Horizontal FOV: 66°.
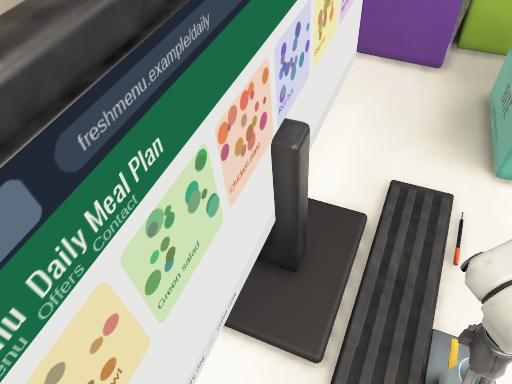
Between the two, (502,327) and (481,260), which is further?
(481,260)

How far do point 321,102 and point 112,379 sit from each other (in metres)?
0.755

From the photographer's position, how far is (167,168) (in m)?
0.404

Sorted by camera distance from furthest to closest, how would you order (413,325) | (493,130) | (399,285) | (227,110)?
1. (493,130)
2. (399,285)
3. (413,325)
4. (227,110)

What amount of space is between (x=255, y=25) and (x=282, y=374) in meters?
0.726

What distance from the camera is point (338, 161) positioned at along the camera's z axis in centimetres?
129.1

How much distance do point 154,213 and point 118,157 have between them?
0.296 ft

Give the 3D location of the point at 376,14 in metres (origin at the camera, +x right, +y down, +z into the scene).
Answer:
(0.467, -0.688, 1.537)

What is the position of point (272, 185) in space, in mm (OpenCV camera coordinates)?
(32, -13, 766)

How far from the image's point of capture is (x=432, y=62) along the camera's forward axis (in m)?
1.562

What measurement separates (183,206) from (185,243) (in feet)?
0.181

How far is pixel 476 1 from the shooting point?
4.930 feet

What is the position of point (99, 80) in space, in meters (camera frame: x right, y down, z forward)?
(-0.114, -0.081, 0.289)

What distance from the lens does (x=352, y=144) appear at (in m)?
1.337

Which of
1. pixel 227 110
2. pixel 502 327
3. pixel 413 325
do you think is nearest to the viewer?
pixel 227 110

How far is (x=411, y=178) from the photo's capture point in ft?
4.003

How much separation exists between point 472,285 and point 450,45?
136.0cm

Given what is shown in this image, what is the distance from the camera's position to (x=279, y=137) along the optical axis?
0.691 m

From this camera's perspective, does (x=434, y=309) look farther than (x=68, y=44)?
Yes

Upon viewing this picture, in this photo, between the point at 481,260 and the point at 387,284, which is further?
the point at 387,284

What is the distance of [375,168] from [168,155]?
97.9 centimetres

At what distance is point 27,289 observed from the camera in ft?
0.912

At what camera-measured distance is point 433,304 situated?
3.078 ft
